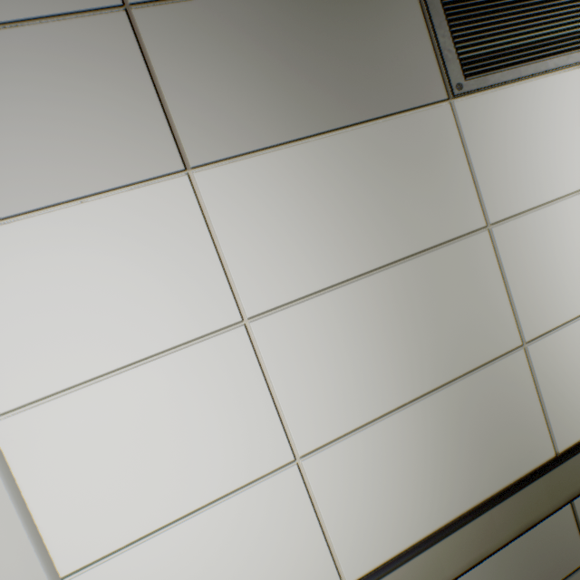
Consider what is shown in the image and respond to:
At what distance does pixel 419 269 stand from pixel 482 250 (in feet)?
0.95

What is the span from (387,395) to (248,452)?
515 mm

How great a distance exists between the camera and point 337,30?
1.00m

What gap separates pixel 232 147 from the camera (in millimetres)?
924

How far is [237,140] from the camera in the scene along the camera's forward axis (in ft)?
3.04

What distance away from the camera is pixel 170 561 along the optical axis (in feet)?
2.91

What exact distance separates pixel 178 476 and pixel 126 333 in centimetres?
46

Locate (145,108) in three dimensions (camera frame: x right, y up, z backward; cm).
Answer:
(-43, 54, -87)

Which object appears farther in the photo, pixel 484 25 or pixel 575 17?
pixel 575 17

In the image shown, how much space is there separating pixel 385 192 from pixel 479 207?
403mm

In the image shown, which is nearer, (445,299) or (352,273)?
(352,273)

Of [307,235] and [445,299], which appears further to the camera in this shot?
[445,299]

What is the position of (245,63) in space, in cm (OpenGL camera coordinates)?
(-14, 73, -93)

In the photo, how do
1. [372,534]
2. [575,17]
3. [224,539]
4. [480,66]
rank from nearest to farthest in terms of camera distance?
[224,539], [372,534], [480,66], [575,17]

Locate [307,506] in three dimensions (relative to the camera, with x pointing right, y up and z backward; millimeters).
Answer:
(60, -730, -979)

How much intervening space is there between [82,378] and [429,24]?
5.51 feet

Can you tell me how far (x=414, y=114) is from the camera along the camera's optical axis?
1.06m

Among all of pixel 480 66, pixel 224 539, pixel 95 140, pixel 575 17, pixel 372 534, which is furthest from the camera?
pixel 575 17

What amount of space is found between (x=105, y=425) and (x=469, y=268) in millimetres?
1347

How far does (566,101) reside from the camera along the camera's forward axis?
3.98 ft

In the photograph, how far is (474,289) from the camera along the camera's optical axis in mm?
1118

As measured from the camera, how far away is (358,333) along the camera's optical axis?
40.0 inches

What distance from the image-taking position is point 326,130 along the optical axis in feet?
3.25
